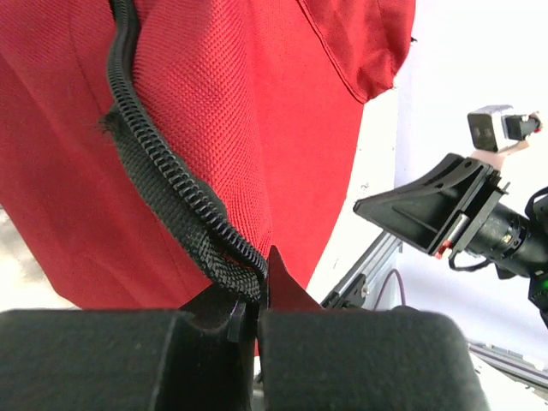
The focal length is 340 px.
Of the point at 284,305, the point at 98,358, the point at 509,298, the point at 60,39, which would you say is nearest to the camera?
the point at 98,358

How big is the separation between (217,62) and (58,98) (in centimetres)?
6.0

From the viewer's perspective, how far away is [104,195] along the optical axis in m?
0.13

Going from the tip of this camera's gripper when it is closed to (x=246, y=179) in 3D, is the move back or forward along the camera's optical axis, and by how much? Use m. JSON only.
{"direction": "back", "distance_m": 0.043}

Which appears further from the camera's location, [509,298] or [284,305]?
[509,298]

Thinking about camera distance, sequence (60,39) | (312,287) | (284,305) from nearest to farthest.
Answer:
(284,305) → (60,39) → (312,287)

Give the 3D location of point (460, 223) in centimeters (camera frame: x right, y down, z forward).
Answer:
(17.0, 1.3, 30.9)

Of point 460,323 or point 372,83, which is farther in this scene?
point 460,323

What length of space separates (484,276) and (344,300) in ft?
1.18

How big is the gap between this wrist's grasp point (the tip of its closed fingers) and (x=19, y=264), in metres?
0.15

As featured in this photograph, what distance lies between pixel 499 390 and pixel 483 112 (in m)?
0.36

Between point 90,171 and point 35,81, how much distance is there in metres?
0.03

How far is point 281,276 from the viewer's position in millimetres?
104

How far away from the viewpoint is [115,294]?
0.551 ft

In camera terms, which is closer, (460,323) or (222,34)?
(222,34)

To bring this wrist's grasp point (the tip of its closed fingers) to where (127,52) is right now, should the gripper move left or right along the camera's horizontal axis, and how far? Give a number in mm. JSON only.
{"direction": "left", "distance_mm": 37}

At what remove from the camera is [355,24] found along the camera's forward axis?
24.9 centimetres

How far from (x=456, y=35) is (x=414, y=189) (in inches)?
15.81

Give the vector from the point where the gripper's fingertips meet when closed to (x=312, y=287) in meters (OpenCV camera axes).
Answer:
(0.058, 0.094, 0.338)

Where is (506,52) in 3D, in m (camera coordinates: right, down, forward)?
(0.370, -0.253, 0.534)

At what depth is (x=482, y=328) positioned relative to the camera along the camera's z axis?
0.77 meters

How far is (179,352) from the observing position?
3.8 centimetres

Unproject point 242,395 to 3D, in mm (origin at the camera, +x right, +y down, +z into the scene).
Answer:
(-7, 40, 72)

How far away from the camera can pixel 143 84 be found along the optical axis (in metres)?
0.09

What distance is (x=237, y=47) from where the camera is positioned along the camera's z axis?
10.0 cm

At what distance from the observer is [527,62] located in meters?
0.53
